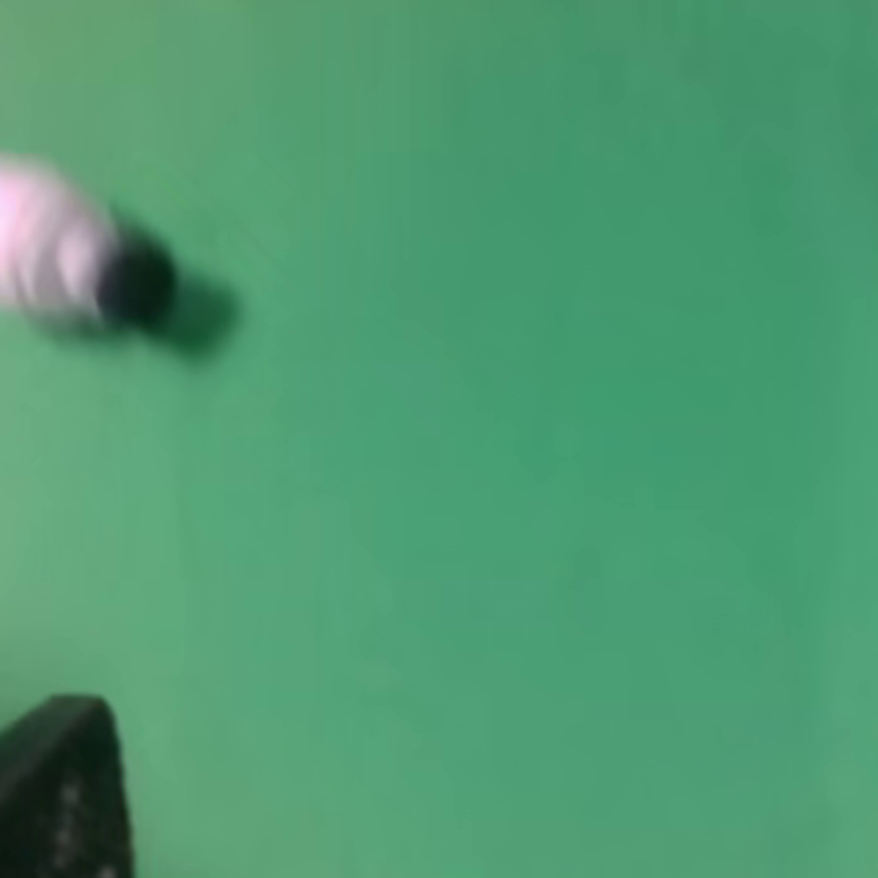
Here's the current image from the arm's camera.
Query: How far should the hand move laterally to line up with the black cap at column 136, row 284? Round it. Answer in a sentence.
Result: In the left-right direction, the black cap at column 136, row 284 is displaced from the claw by 0.13 m left.
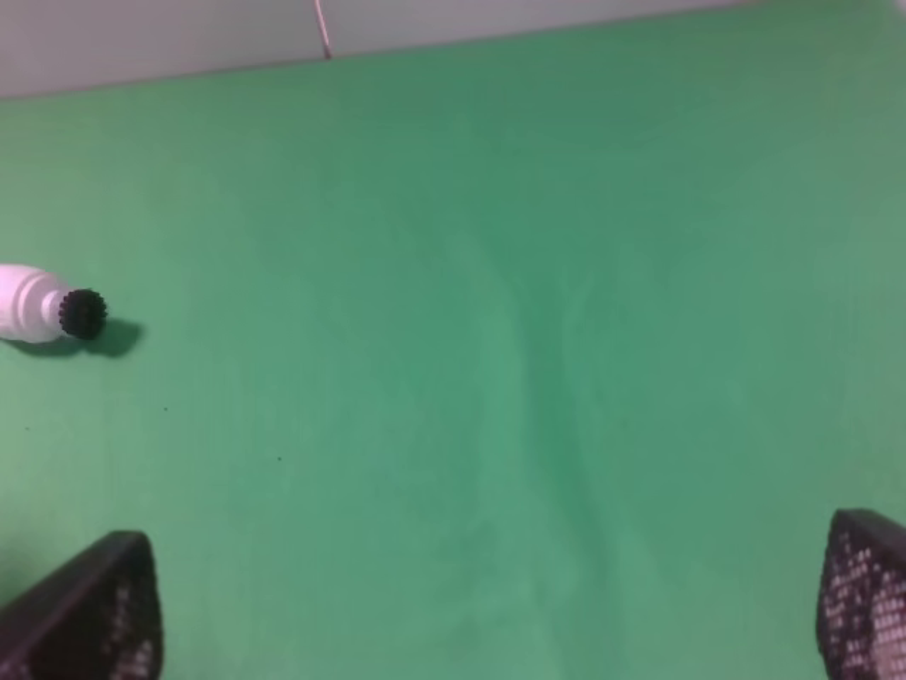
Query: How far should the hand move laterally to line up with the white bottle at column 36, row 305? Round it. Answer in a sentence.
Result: In the left-right direction, the white bottle at column 36, row 305 is displaced from the claw by 0.22 m left.
